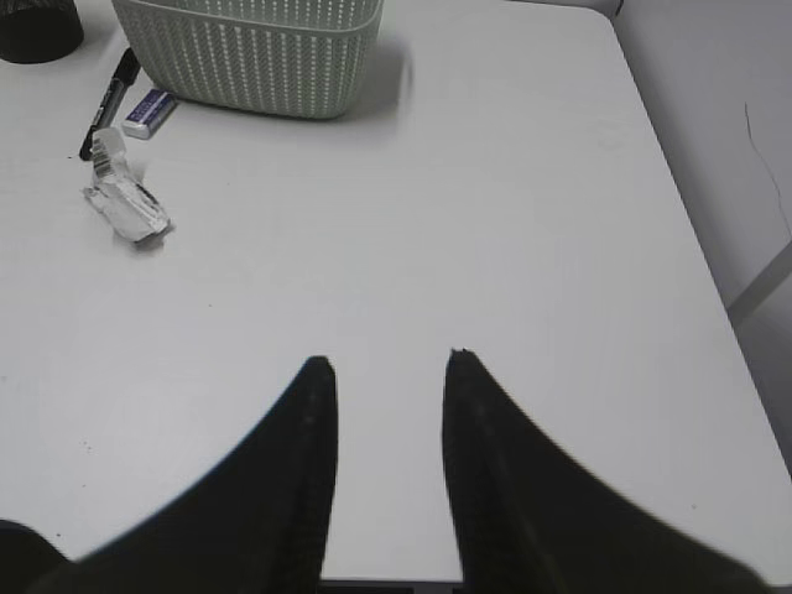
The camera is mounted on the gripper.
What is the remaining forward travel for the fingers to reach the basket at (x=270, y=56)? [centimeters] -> 38.4 cm from the fingertips.
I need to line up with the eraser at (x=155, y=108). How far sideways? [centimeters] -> Close to 18.2 cm left.
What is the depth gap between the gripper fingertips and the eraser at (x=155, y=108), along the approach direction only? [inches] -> I'd say 16.0 in.
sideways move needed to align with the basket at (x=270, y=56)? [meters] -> 0.084 m left, more or less.
